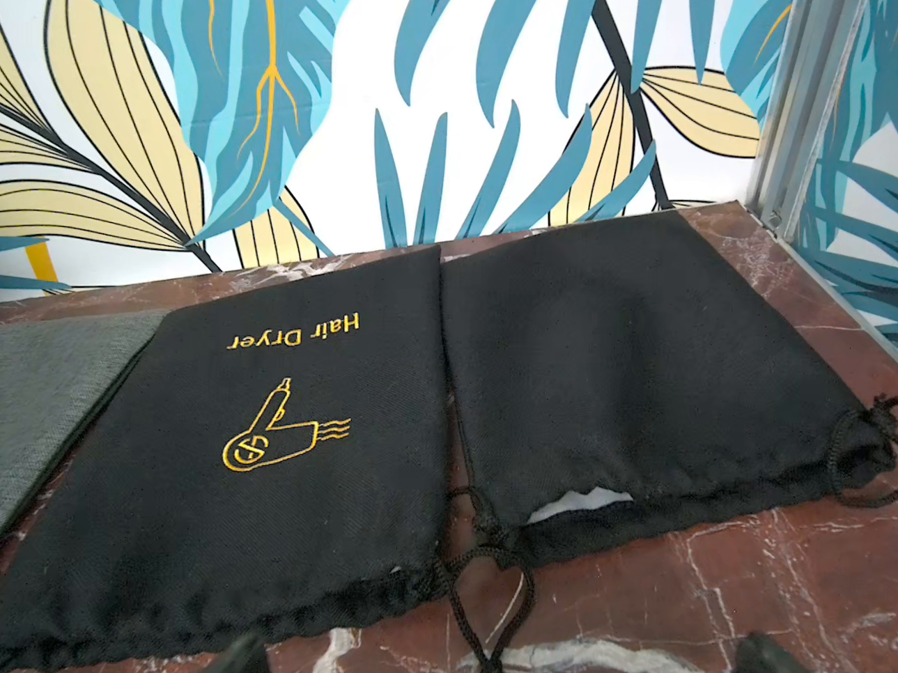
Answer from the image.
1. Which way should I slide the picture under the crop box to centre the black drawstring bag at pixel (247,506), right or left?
Right
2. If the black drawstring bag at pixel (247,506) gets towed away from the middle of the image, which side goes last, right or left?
Right
